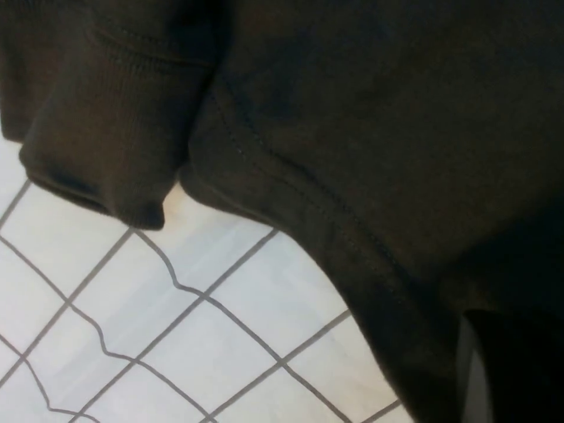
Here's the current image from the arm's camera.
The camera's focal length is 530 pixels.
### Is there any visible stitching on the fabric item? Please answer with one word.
Yes

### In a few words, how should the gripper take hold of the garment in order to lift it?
Pinch a folded edge gently.

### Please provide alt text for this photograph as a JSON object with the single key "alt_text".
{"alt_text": "A dark garment with stitched seams lying on a white surface patterned with crossing grey lines."}

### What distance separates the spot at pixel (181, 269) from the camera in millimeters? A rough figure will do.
The depth is 200 mm.

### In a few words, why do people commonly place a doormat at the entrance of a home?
To wipe dirt off shoes.

